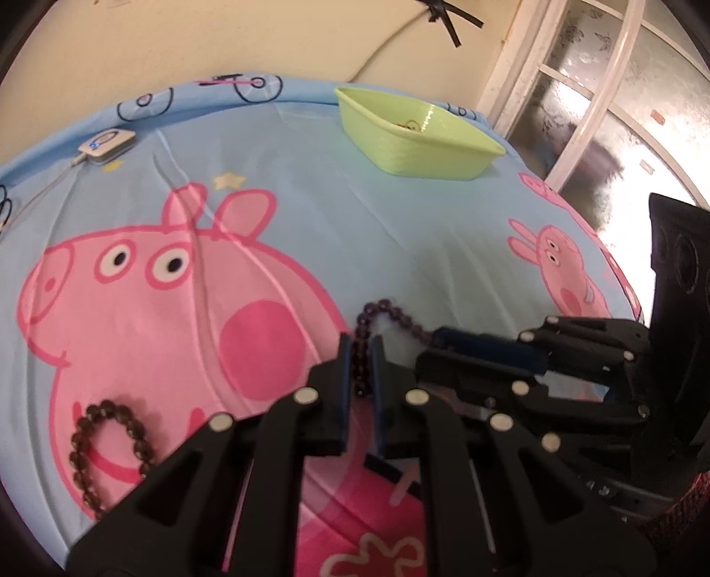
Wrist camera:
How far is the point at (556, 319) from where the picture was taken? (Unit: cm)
approximately 12.0 cm
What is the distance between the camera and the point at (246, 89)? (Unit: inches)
approximately 10.7 in
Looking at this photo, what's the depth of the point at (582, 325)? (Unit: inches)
approximately 4.6 in
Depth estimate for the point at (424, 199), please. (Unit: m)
approximately 0.234 m
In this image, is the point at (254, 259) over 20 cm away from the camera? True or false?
false
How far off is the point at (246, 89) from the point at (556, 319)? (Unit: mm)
approximately 406 mm
